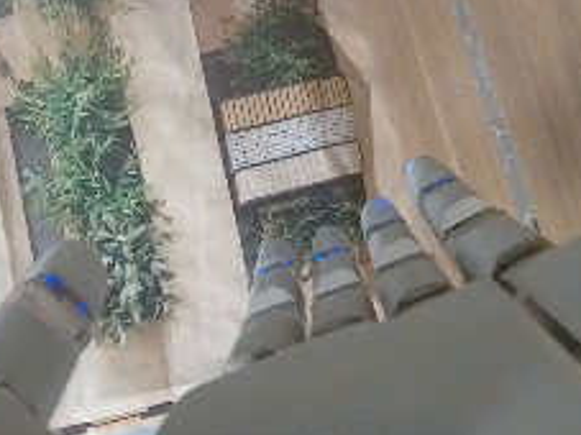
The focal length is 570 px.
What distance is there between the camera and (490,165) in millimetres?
299

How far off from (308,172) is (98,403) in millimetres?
259

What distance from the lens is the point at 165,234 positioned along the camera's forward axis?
1.735ft

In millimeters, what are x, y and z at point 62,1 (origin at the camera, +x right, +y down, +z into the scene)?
(-206, -182, 525)

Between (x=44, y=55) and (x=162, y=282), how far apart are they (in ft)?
0.720

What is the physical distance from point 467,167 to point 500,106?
0.082 meters

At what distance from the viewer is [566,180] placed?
8.50 inches

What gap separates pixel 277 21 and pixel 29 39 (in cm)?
22.7

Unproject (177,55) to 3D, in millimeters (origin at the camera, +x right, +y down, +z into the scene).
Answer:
(-101, -137, 521)

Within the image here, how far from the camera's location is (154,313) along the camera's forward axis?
52.5 cm

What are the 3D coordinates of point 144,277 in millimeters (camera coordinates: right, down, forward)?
(-130, 48, 529)

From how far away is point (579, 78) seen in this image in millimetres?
184

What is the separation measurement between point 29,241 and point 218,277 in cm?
17.4

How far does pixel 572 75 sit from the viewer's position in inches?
7.39

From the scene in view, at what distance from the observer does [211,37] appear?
52.1 cm

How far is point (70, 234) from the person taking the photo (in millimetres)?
535

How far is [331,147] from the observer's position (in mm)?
523
